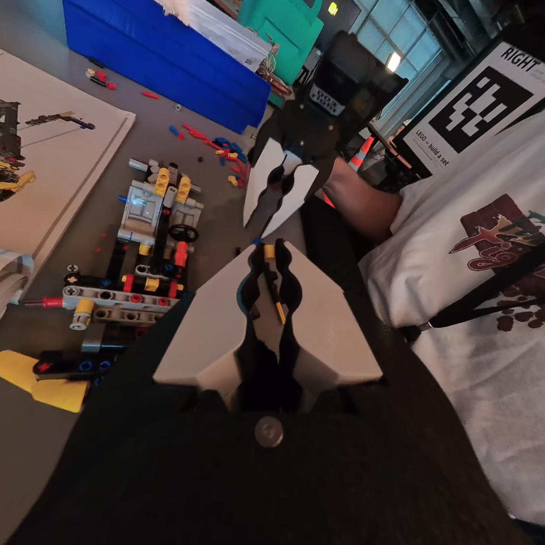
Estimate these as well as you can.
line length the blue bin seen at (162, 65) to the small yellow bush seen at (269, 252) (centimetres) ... 39
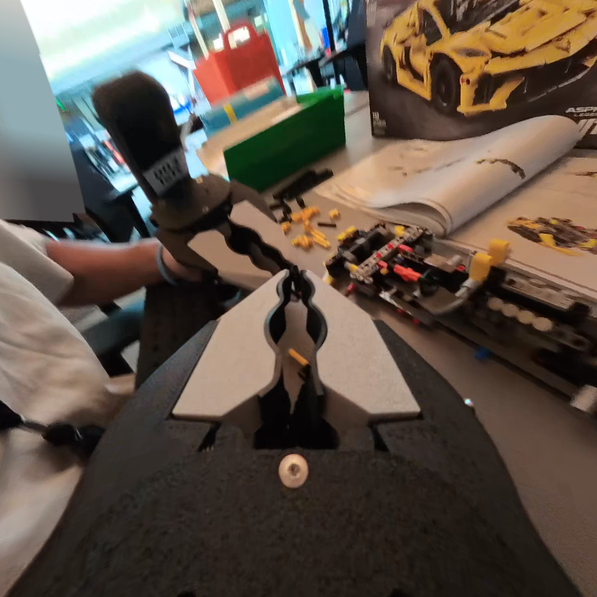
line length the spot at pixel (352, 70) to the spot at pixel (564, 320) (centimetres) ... 165
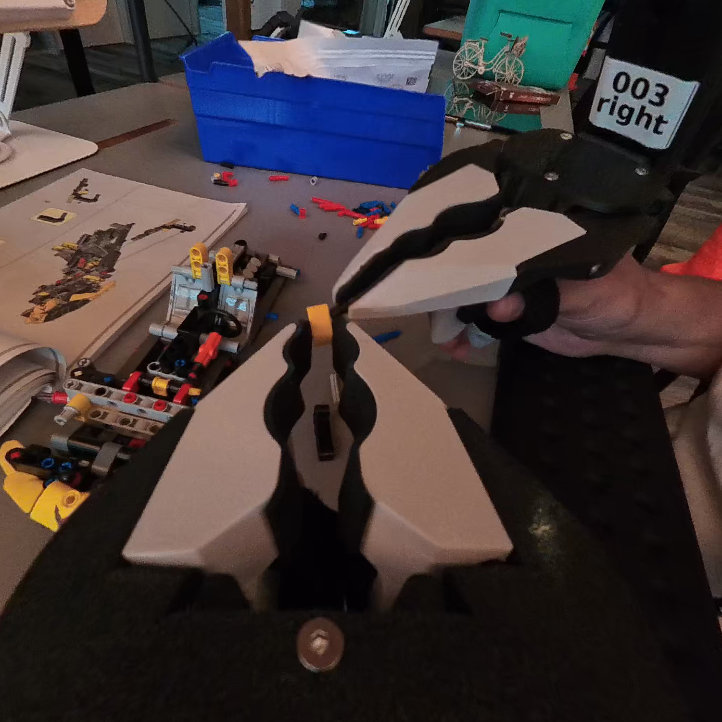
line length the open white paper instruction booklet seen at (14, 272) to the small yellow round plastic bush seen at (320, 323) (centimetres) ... 28
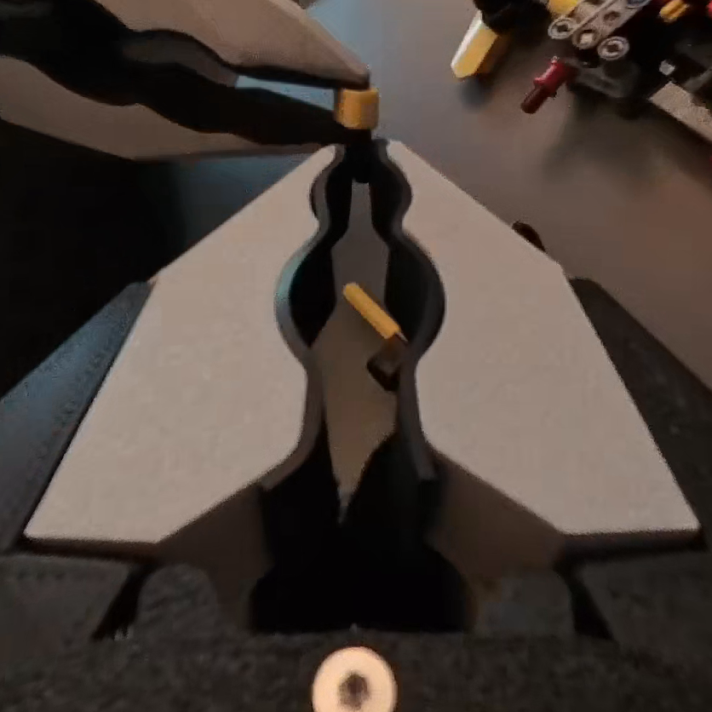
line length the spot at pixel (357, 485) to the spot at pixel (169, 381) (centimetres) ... 10
